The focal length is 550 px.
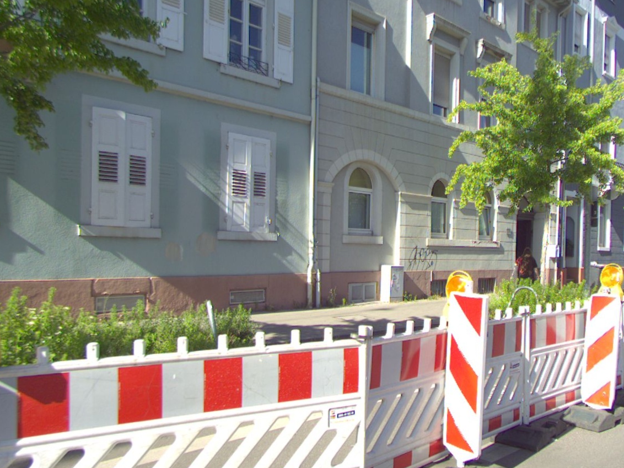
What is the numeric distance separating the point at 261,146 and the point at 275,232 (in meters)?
1.81

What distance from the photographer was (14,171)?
8.80 meters

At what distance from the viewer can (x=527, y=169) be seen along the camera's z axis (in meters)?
12.3

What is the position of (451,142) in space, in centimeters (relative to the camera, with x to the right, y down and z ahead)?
(427, -269, 1670)

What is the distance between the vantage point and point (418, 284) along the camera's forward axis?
15.5 metres

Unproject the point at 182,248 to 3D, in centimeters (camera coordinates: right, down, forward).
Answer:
(-252, 27, 1073)

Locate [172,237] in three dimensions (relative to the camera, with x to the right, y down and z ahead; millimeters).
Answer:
(-2670, 65, 10586)

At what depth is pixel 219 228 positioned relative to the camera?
11.2 meters

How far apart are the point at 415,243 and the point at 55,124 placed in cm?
972

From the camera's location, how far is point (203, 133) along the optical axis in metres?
11.0

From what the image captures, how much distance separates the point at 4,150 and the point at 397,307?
8710 millimetres

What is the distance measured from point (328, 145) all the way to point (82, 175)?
19.2ft

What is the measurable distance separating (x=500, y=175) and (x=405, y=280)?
3.98m

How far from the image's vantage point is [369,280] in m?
14.4

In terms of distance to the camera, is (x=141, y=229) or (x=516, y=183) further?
(x=516, y=183)

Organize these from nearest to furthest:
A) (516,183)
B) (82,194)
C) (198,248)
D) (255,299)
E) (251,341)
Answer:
(251,341), (82,194), (198,248), (255,299), (516,183)

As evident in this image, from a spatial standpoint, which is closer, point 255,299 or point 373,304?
point 255,299

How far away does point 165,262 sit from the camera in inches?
413

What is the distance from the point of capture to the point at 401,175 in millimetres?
15063

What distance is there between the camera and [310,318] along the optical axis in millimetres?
11041

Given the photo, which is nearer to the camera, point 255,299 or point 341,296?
point 255,299

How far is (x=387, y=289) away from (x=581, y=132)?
604cm

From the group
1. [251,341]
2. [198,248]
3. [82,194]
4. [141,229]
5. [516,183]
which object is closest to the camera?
[251,341]
